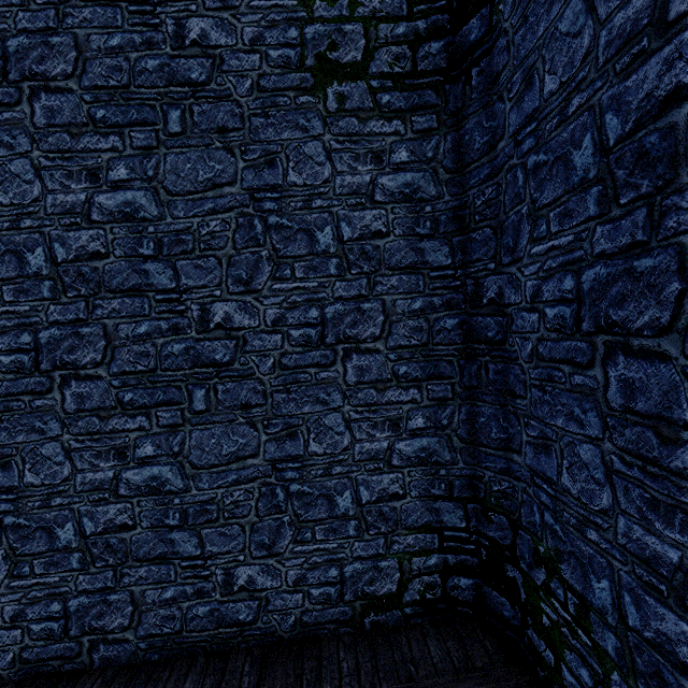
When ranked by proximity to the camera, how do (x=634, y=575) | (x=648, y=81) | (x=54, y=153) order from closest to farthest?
(x=648, y=81) < (x=634, y=575) < (x=54, y=153)

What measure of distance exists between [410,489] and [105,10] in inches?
279

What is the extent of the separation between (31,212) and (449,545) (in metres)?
6.81

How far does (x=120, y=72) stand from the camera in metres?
4.17

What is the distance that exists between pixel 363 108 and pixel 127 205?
3214mm

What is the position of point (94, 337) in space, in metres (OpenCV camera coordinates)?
(-3.10, -0.09, 4.27)

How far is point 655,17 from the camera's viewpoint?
81.7 inches

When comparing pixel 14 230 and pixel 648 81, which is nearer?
pixel 648 81

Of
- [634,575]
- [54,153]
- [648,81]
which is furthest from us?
[54,153]

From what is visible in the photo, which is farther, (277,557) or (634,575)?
(277,557)

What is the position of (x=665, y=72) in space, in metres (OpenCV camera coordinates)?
(1.90, -1.61, 2.04)

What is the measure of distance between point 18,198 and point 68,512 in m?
3.90

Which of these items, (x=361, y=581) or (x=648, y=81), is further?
(x=361, y=581)

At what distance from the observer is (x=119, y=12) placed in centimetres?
414

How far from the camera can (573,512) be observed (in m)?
3.09

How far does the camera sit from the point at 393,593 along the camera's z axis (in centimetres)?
470

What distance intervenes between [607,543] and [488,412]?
5.77 ft

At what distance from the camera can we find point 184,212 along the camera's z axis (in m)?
4.29

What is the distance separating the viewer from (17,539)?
14.1ft

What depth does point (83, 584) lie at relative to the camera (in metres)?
4.37

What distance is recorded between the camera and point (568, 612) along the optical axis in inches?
128

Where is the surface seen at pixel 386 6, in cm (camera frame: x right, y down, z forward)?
(54, -430, 439)

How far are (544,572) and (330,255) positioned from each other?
14.0 ft
